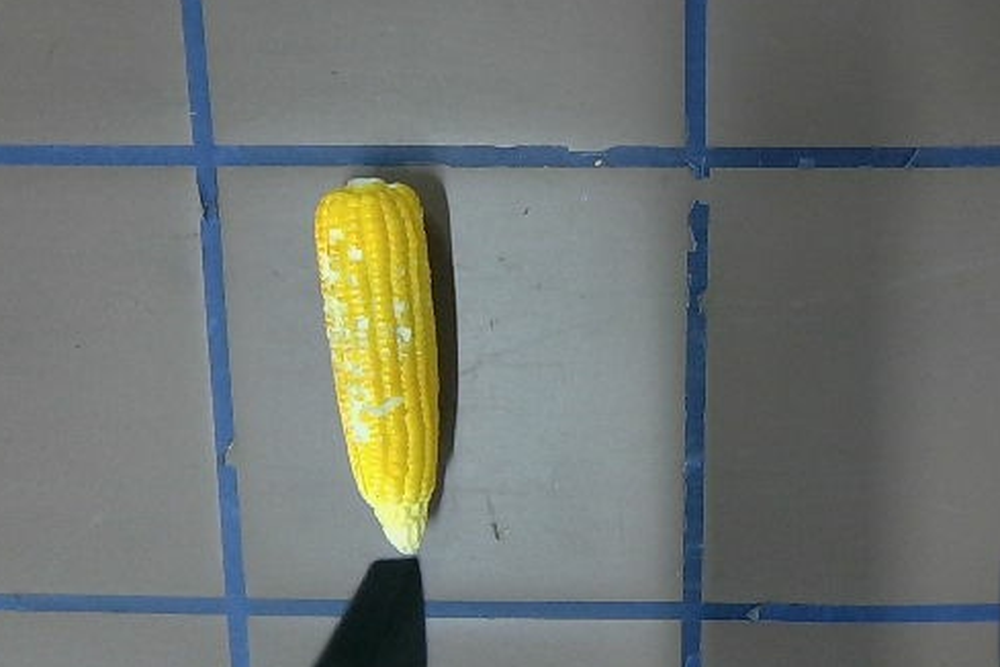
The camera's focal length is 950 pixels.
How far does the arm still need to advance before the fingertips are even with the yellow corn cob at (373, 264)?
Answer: approximately 282 mm
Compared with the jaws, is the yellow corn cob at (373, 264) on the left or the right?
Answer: left
